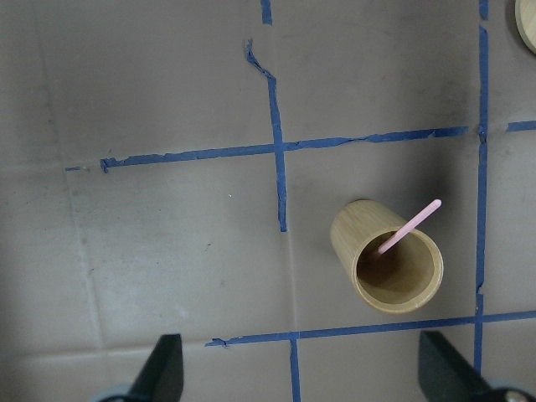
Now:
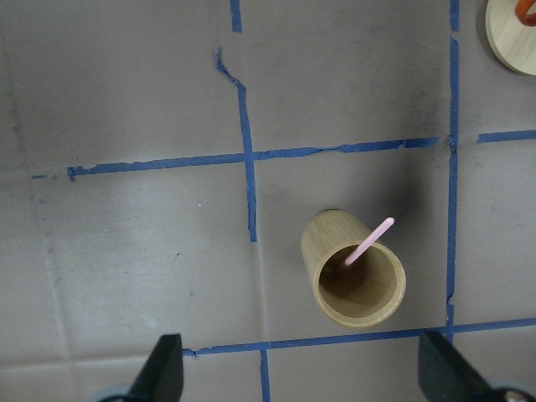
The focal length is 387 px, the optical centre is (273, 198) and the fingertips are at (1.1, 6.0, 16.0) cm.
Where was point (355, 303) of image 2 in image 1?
[390, 290]
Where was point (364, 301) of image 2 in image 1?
[399, 288]
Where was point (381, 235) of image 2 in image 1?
[422, 220]
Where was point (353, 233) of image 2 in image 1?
[389, 220]
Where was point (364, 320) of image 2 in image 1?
[401, 306]
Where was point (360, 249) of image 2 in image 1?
[398, 236]
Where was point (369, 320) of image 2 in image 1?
[406, 306]
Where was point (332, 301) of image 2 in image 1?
[367, 288]
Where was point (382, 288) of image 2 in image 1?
[417, 275]
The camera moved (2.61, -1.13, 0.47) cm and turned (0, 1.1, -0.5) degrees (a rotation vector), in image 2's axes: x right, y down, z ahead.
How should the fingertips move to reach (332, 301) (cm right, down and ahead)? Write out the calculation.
Same point in image 1: (367, 288)
Lens distortion: small
With the camera's turn undone = (367, 288) rotated by (0, -1.1, 0.5) degrees = (358, 288)
Disparity in x = 358 − 332 = 26 px
Pixels from centre = 358 − 273 = 85 px
Depth = (focal length × move right − pixels from centre × move ahead) ÷ disparity = (387 × 2.61 − 85 × 0.47) ÷ 26 = (1010.07 − 39.95) ÷ 26 = 970.12 ÷ 26 = 37.3 cm
Right of the camera = (x − centre x) × depth ÷ focal length = (332 − 273) × 37.3 ÷ 387 = 5.7 cm
Down from the camera = (y − centre y) × depth ÷ focal length = (301 − 198) × 37.3 ÷ 387 = 9.9 cm
Offset = (right, down, depth) − fingertips = (5.7, 9.9, 37.3) − (1.1, 6.0, 16.0) = (4.6, 3.9, 21.3) cm
Between the fingers? no
